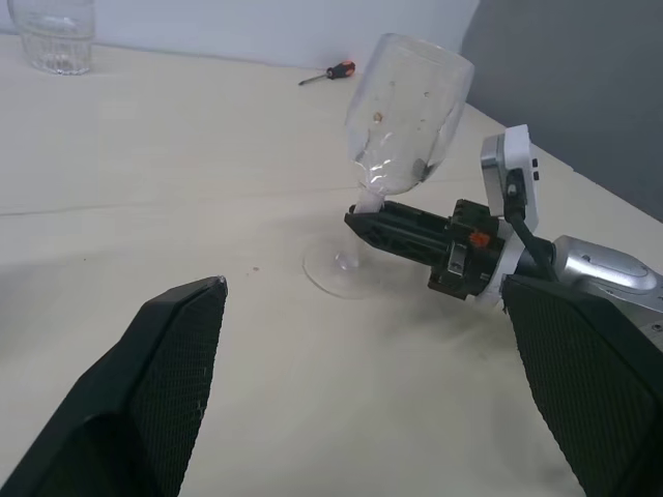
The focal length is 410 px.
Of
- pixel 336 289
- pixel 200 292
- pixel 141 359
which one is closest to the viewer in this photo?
pixel 141 359

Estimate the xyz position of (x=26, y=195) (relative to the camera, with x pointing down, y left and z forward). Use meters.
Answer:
(-0.043, 0.235, 0.310)

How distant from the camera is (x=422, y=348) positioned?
298 millimetres

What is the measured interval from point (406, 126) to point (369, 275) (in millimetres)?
135

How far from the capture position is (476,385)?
284 millimetres

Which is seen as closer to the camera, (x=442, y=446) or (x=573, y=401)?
(x=573, y=401)

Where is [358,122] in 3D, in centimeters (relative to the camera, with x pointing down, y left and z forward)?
(-8.4, -1.8, 26.5)

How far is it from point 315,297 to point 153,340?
9.64 inches

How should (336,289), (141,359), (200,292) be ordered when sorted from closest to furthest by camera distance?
(141,359) → (200,292) → (336,289)

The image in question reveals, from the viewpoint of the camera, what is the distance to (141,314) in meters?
0.075

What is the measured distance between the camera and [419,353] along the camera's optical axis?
0.294 meters

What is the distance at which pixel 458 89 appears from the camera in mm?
240

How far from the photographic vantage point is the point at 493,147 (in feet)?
0.745

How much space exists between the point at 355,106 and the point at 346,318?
0.488 ft

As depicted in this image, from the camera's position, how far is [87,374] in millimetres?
63

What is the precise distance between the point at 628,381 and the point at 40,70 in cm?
60.0

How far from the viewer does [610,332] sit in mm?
68

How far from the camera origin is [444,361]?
0.294m

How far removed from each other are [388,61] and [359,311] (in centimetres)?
17.4

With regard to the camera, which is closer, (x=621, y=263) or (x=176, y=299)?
(x=176, y=299)

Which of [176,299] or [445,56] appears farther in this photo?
[445,56]

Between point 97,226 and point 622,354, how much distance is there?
33.1cm

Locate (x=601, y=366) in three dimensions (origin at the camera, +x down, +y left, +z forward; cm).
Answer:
(1.9, -4.5, 6.7)
